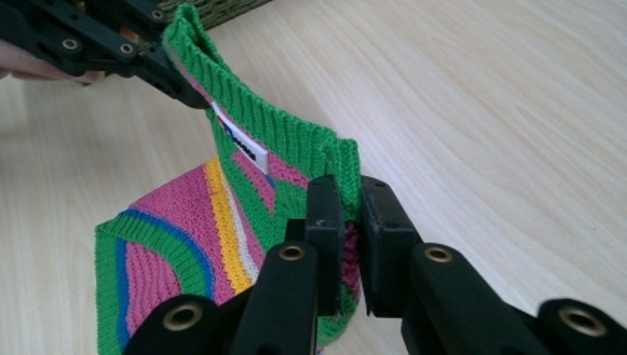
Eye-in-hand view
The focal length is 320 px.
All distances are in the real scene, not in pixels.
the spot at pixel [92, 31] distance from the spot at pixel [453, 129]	24.2 cm
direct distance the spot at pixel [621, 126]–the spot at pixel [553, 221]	9.9 cm
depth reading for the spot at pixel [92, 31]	15.1 cm
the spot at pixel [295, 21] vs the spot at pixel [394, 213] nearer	the spot at pixel [394, 213]
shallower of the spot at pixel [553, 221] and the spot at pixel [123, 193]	the spot at pixel [553, 221]
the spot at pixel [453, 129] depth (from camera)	25.5 cm
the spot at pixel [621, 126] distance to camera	23.9 cm
